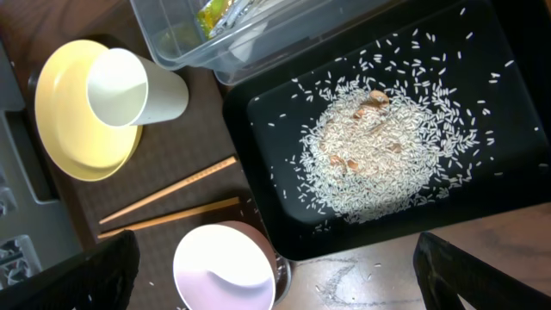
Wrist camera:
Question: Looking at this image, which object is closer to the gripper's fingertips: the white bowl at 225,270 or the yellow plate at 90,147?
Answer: The white bowl

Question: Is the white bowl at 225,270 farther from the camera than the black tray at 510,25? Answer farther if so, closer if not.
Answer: Farther

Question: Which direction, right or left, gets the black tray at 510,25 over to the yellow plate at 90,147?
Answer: Left

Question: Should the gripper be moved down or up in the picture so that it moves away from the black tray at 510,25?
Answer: Down

